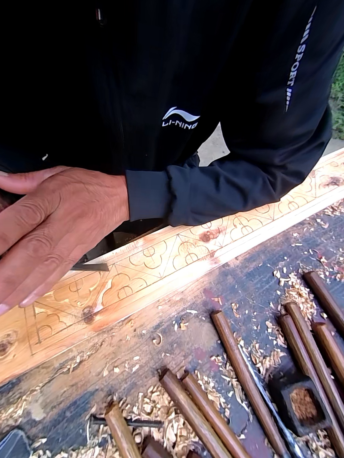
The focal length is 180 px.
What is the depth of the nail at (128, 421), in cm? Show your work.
Opposite edges: (90, 418), (162, 425)
Actual size ≈ 8.8 cm
Apparent size = √((162 − 90)² + (425 − 418)²) = 72 px
Depth = focal length × actual size ÷ apparent size = 180 × 8.8 ÷ 72 = 22.0 cm
